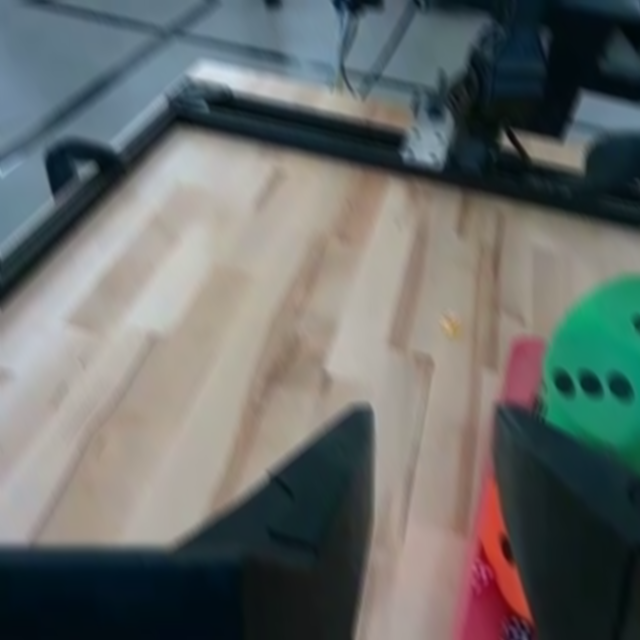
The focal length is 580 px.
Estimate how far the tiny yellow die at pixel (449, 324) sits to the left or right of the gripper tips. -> About 4.7 centimeters right.
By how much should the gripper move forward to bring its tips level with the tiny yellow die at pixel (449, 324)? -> 40.9 centimeters more.
